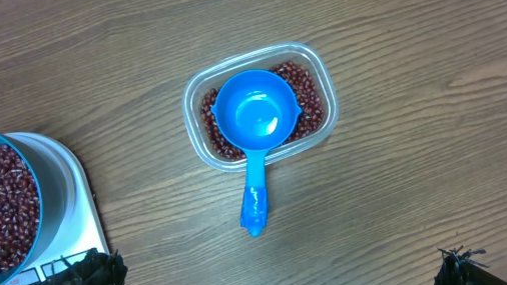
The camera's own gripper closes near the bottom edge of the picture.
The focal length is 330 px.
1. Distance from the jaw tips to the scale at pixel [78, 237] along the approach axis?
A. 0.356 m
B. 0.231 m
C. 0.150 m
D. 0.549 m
B
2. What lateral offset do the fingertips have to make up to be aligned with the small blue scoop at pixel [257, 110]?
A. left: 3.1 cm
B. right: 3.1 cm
A
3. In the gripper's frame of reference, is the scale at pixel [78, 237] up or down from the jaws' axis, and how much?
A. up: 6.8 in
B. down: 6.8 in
B
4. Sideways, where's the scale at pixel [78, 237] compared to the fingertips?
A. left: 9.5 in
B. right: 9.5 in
A
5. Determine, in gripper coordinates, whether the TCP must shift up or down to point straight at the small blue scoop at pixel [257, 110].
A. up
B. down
B
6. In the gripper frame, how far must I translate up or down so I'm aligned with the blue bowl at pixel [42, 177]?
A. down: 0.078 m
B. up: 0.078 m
A
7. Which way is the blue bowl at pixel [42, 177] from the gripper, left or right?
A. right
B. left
B
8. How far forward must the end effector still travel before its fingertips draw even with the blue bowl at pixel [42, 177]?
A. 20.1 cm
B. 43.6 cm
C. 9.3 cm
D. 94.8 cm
A
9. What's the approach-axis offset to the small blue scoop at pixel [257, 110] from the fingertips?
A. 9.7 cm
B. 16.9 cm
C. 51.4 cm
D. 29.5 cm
D
